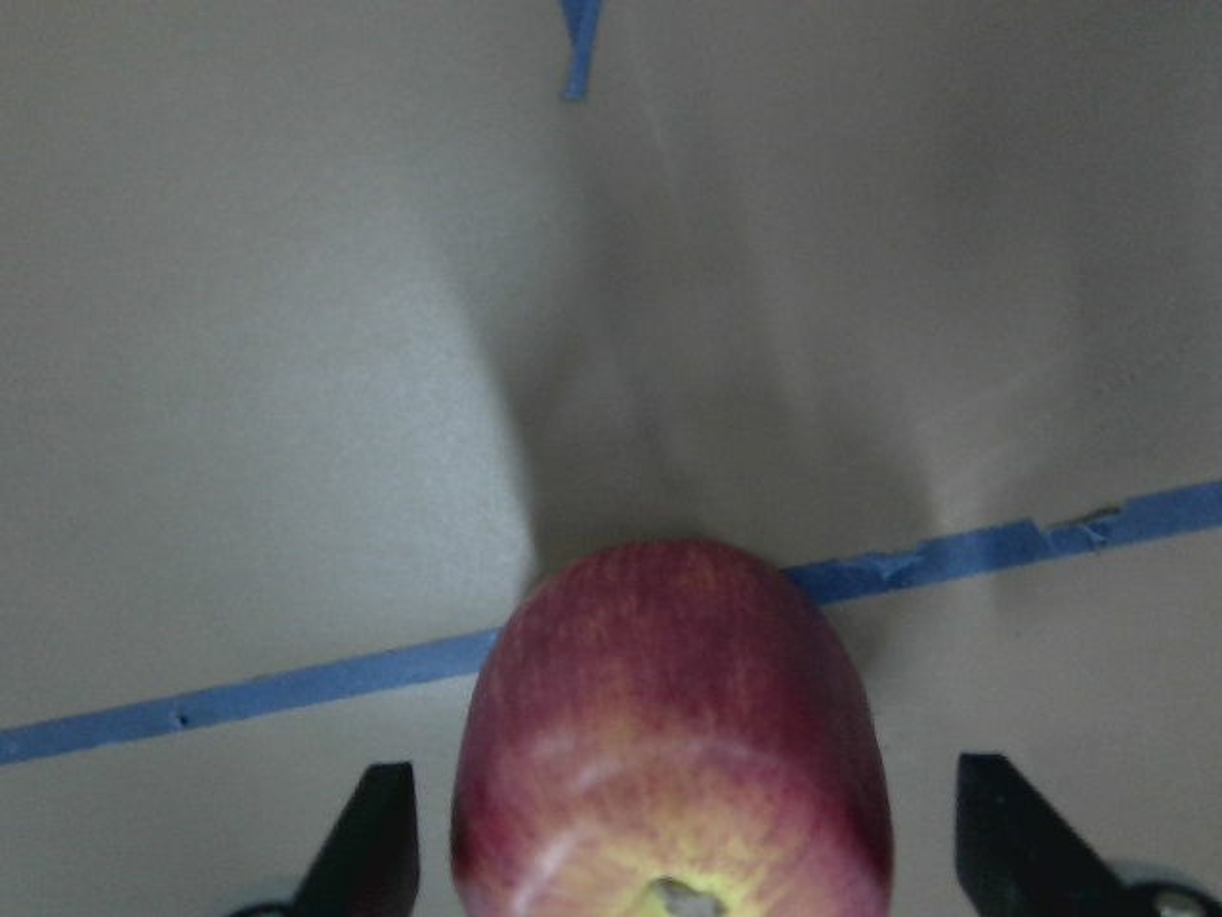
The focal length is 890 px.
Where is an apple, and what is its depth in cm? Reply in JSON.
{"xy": [669, 755], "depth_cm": 12.0}
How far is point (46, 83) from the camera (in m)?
0.15
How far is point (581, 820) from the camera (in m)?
0.12
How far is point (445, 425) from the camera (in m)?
0.17
